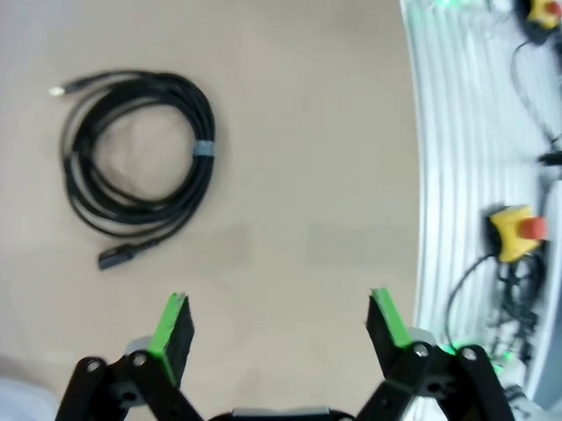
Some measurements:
camera-to-point (355, 263) distance = 28.2 cm
point (406, 365) distance from lens = 8.8 cm
Distance (point (191, 226), point (355, 263)) = 14.7 cm
